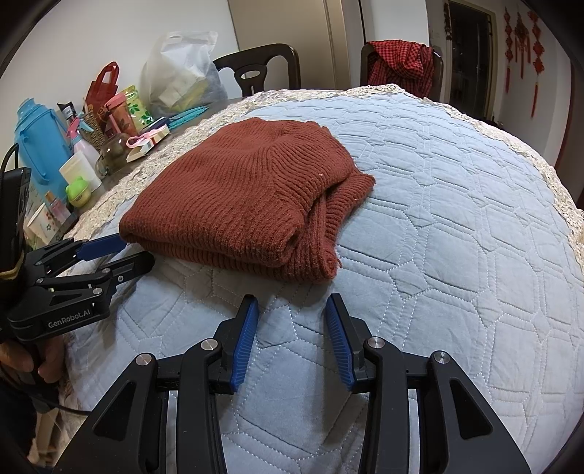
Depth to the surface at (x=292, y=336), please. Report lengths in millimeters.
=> 114 millimeters
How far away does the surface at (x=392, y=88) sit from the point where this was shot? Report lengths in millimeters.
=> 380 millimeters
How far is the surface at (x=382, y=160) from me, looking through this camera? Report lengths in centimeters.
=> 21.3 centimeters
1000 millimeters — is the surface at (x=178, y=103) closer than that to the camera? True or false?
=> true
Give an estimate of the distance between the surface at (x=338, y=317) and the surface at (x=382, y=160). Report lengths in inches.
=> 7.3 inches
